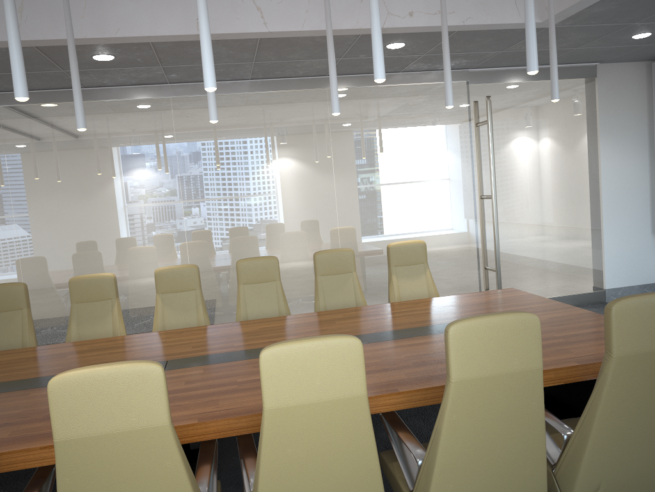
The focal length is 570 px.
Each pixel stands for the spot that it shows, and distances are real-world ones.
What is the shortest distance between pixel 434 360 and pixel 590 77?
6.38m

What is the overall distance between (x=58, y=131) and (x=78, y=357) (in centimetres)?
366

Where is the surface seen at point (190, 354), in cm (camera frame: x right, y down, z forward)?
(-101, 80, 418)

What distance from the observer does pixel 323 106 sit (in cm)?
749

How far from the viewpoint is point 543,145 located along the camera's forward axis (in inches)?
320

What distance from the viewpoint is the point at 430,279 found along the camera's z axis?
6.07 metres

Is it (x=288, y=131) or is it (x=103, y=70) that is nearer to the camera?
(x=103, y=70)

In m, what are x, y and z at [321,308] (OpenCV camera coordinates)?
(-0.06, 0.63, 5.75)

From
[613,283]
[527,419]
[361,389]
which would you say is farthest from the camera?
[613,283]

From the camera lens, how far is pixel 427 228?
25.9 feet

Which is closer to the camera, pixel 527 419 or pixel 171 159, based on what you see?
pixel 527 419

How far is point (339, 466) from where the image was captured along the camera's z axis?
2468mm

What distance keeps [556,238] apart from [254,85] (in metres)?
4.81

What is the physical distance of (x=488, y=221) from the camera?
8.07m

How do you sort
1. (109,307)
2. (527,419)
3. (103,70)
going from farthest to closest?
1. (103,70)
2. (109,307)
3. (527,419)

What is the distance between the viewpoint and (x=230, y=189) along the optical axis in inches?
289

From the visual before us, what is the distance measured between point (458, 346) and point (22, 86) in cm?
260

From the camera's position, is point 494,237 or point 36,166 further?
point 494,237

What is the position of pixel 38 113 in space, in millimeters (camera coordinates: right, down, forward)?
(-3500, -1605, 6860)

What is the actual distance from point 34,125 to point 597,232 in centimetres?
780

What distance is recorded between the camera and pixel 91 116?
274 inches

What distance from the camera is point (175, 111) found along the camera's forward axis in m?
7.15

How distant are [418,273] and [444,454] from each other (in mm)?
3600
